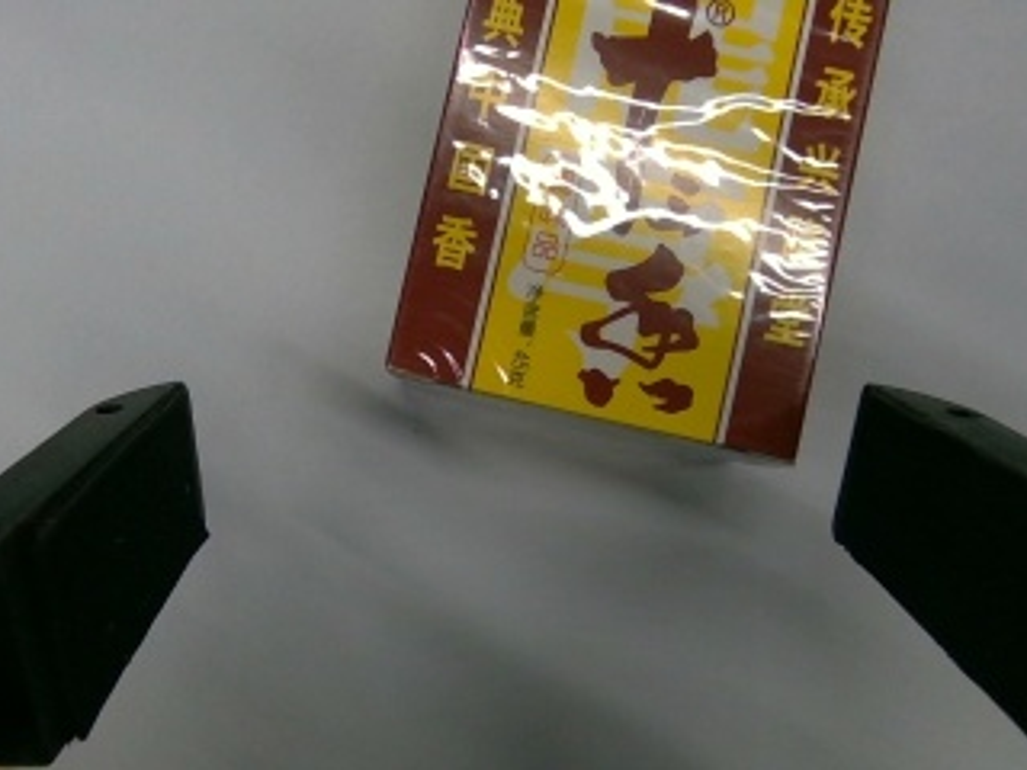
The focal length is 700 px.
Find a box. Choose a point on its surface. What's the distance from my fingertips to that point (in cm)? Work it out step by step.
Where the fingertips would meet: pixel (509, 438), depth: about 11.2 cm
Box: pixel (614, 296), depth: about 9.7 cm
Ahead = object depth - fingertip depth = 9.7 - 11.2 = -1.5 cm
Right of the fingertips: about 1.3 cm
Down from the fingertips: about -2.1 cm
Straight-line distance = sqrt(ahead^2 + right^2 + down^2) = sqrt((-1.5)^2 + 1.3^2 + (-2.1)^2) = 2.9 cm
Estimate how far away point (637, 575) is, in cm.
12.2
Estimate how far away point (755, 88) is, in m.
0.098
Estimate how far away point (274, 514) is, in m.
0.122
